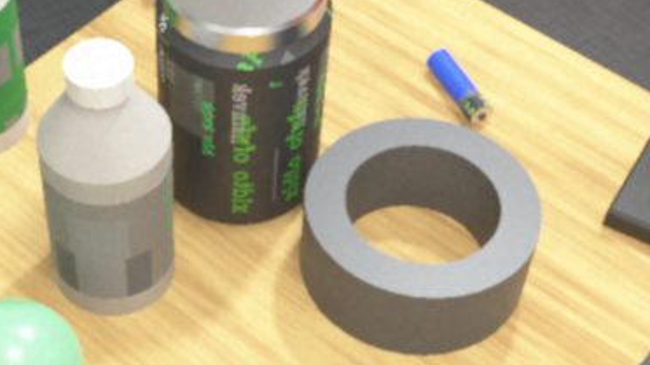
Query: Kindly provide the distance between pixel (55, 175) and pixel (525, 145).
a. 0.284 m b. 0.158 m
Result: a.
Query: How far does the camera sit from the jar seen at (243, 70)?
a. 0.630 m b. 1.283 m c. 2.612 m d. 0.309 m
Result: a.
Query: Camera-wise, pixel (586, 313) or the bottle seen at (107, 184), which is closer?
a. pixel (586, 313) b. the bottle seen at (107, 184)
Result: b.
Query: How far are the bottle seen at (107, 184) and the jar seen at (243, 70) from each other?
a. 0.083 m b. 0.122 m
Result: a.
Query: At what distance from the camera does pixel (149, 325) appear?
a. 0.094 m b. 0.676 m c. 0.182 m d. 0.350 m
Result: b.
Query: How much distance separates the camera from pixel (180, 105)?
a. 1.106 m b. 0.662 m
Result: b.
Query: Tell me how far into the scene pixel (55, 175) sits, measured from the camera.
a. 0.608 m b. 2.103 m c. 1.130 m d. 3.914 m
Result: a.
